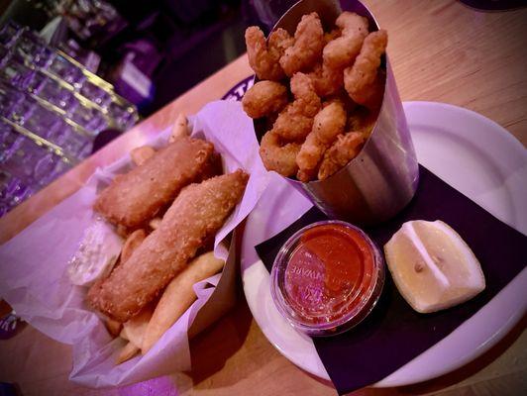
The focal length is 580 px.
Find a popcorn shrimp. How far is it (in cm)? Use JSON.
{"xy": [320, 139], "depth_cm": 31.0}
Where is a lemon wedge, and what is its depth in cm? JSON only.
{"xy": [433, 265], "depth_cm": 30.1}
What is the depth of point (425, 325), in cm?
30.5
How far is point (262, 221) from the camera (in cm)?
40.2
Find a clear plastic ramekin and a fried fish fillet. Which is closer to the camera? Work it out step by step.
Clear plastic ramekin: pixel (327, 277), depth ≈ 32.7 cm
Fried fish fillet: pixel (168, 247), depth ≈ 40.1 cm
Comparison: 32.7 < 40.1
Closer to the camera: clear plastic ramekin
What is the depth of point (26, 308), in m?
0.429
